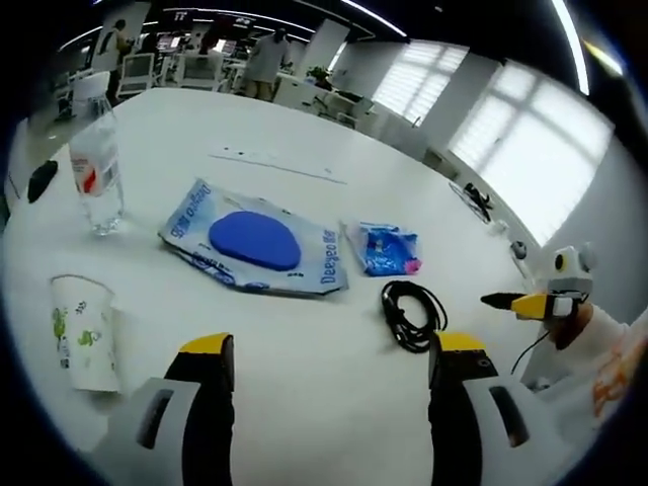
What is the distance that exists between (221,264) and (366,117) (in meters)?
3.217

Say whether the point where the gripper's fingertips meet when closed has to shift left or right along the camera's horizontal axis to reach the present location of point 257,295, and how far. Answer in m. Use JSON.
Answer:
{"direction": "left", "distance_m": 0.072}

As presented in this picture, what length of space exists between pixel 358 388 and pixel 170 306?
198mm

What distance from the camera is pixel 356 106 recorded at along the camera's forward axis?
9.176ft

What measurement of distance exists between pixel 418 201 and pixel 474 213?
27.91 inches

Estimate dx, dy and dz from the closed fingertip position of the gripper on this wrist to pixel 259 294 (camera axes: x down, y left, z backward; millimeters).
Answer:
(4, 71, -82)

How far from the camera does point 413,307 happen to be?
0.290 meters

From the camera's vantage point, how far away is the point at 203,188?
234mm

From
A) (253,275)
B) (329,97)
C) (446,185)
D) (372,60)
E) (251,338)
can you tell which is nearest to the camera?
(251,338)

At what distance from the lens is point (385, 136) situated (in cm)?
157.2

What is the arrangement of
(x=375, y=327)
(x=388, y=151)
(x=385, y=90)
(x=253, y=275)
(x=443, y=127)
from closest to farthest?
(x=253, y=275) → (x=375, y=327) → (x=388, y=151) → (x=443, y=127) → (x=385, y=90)

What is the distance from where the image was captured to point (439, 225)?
1.887 feet

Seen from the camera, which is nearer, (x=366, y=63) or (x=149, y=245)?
(x=149, y=245)

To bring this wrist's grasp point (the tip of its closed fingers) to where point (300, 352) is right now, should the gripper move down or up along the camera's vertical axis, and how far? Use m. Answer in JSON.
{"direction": "down", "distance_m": 0.055}

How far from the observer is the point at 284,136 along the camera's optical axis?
0.527 meters

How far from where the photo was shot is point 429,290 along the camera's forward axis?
13.26 inches

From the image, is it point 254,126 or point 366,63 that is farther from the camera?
point 366,63

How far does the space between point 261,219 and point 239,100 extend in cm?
70.8

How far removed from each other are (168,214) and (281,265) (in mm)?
164

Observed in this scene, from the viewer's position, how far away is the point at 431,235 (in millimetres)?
495

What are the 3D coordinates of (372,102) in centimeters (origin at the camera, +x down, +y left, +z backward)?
(-201.8, -59.5, -260.5)

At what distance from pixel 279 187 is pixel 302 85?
296.1 cm

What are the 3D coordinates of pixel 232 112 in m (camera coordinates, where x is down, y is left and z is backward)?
(-0.398, 0.306, -0.524)

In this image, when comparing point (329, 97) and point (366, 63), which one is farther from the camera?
point (366, 63)

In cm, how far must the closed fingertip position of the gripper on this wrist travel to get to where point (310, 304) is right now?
10.4

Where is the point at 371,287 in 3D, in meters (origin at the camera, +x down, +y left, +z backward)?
(0.062, -0.054, -0.282)

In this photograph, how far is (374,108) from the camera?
3.067 meters
